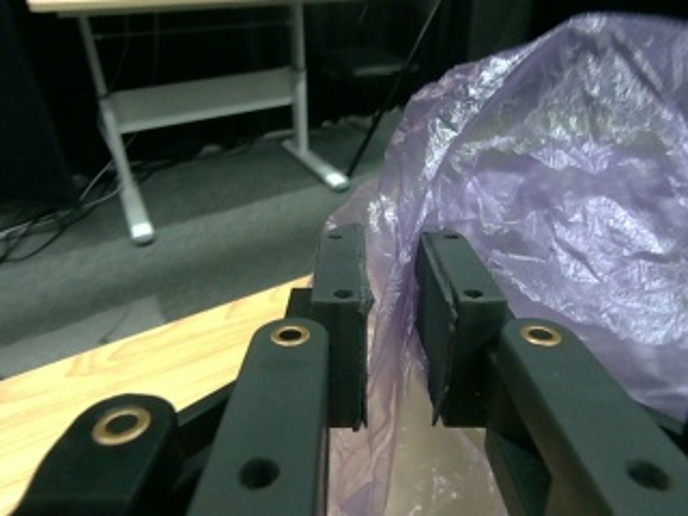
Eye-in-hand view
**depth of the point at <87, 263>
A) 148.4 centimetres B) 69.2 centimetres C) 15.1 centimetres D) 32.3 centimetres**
A

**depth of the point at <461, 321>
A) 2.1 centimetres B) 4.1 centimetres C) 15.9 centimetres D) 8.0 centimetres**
D

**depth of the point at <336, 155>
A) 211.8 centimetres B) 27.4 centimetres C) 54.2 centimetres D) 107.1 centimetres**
A

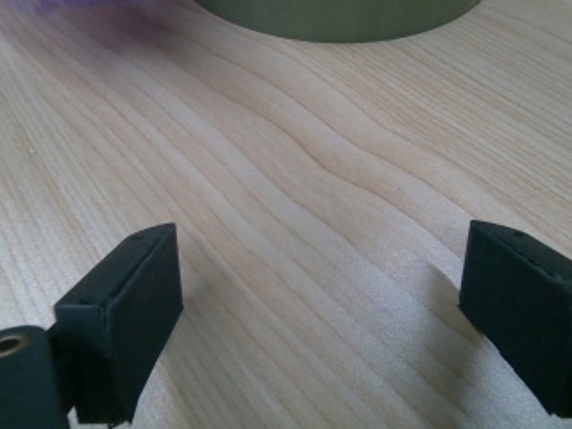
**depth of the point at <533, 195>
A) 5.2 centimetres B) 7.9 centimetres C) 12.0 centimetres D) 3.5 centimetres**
C

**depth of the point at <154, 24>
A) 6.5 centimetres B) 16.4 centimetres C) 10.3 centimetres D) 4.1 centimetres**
B

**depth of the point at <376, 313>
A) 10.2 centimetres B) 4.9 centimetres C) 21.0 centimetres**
A

